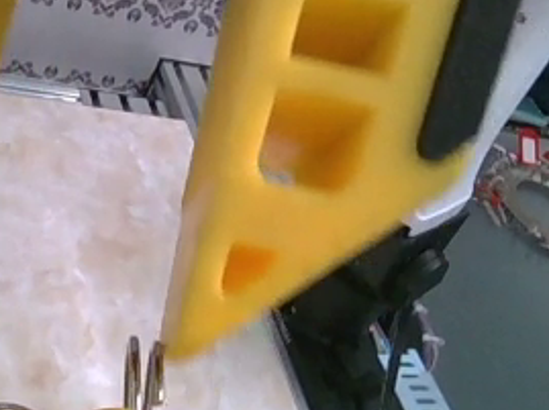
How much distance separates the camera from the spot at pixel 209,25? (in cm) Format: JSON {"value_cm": 78}
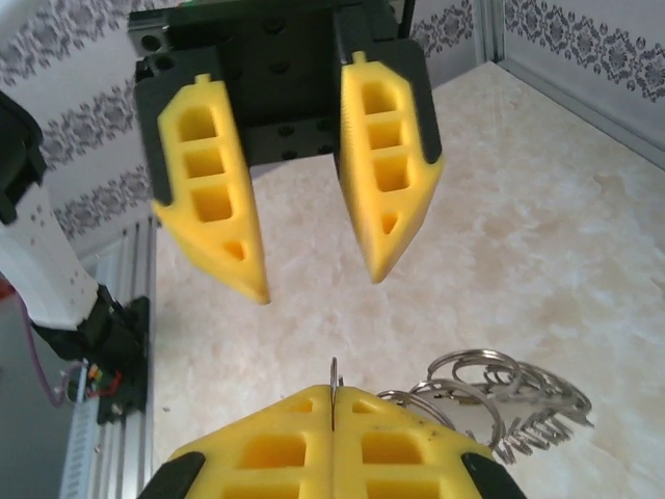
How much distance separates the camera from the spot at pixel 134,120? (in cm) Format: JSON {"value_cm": 69}
